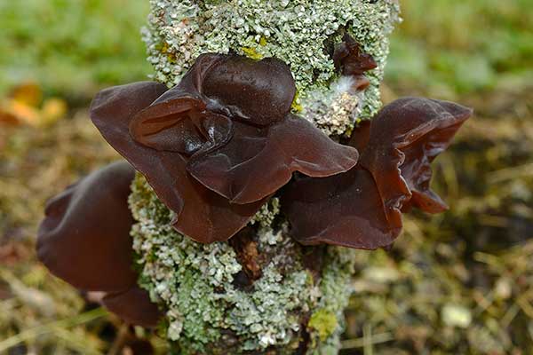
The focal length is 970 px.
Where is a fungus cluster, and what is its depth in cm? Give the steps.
Position in the image: (240, 169)
Edges: (48, 208), (471, 112)
Size in pixels = √((471 − 48)² + (208 − 112)²) = 434 px
Physical size ≈ 13.1 cm
Distance from the camera = focal length × physical size / size in pixels = 970 × 13.1 / 434 = 29.3 cm
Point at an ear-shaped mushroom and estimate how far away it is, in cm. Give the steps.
Position in the image: (216, 139)
Edges: (93, 121), (357, 155)
Size in pixels = √((357 − 93)² + (155 − 121)²) = 266 px
Physical size ≈ 7.8 cm
Distance from the camera = focal length × physical size / size in pixels = 970 × 7.8 / 266 = 28.4 cm
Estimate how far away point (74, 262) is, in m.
0.345
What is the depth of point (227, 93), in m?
0.286
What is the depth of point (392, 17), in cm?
31.6
